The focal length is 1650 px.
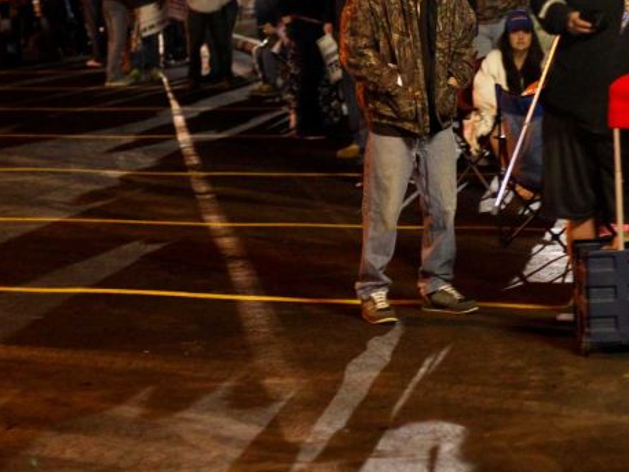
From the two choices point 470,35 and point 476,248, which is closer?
point 470,35

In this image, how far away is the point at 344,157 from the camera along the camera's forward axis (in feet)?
48.2

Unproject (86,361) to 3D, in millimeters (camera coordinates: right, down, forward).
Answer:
(-1060, 581, 7817)

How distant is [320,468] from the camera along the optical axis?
19.9ft

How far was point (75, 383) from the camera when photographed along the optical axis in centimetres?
742

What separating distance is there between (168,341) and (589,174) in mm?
2247

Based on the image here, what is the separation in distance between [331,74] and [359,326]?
751 cm

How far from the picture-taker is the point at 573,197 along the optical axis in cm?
821

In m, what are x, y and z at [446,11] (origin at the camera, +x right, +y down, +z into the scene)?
(0.68, -1.16, 8.47)

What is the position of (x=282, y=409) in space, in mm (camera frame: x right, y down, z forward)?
(-129, 716, 6892)

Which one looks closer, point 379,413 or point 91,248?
point 379,413

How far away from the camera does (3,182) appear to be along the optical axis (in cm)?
1388

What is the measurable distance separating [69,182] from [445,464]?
8.17m

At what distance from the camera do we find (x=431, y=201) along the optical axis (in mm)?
8618

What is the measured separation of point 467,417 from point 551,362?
99cm

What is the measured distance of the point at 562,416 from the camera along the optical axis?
21.8ft

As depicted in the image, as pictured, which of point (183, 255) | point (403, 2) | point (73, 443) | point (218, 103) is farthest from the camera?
point (218, 103)

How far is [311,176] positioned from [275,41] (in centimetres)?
492

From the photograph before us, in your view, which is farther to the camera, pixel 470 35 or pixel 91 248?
pixel 91 248

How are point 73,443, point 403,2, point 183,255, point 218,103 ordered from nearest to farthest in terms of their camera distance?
point 73,443 → point 403,2 → point 183,255 → point 218,103

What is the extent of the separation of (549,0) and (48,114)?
39.3ft

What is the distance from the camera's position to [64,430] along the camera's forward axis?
669cm

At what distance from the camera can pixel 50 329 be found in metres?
8.49
